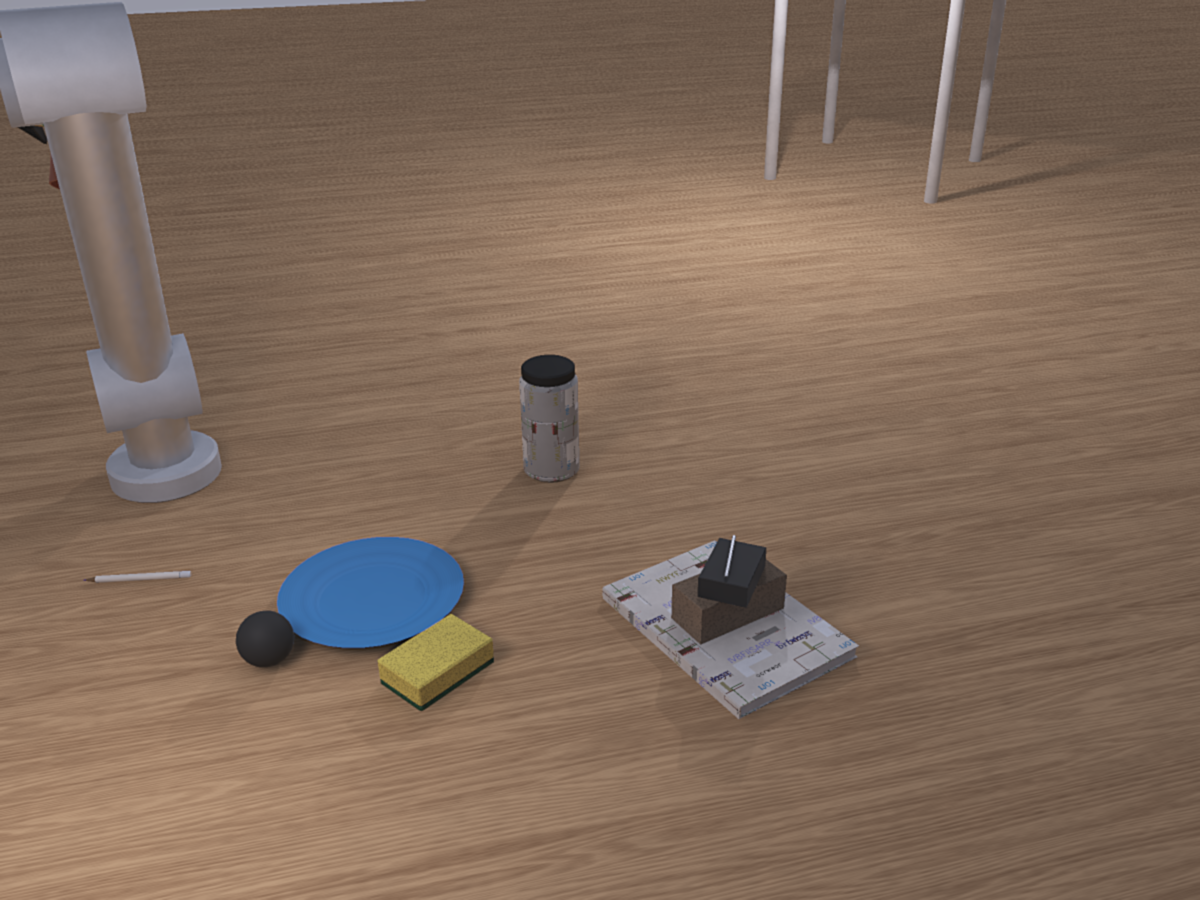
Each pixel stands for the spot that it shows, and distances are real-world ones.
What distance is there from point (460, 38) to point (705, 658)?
147.21 inches

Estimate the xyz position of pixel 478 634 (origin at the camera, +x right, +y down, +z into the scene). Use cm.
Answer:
(-12.2, 18.6, 112.3)

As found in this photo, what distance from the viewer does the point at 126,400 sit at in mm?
1339

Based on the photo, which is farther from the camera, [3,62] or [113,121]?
[3,62]

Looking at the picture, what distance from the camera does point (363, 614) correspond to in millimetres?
1196

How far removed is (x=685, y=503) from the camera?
4.561 ft

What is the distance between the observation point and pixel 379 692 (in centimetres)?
109.5

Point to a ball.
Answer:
(264, 639)

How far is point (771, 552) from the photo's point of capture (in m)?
1.296

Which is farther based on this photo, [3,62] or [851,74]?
[851,74]

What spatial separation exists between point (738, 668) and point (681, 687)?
59mm

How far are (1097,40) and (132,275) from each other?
13.048ft

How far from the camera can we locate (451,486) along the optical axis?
1.431m

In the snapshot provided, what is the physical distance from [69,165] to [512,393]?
27.32 inches

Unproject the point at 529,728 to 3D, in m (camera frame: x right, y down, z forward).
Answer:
(-0.066, 0.262, 1.050)

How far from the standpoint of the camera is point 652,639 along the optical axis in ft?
3.790

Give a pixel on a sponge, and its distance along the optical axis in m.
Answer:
(436,662), 1.086 m

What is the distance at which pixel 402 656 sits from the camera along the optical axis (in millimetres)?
1094

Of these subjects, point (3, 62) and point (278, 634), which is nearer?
point (278, 634)
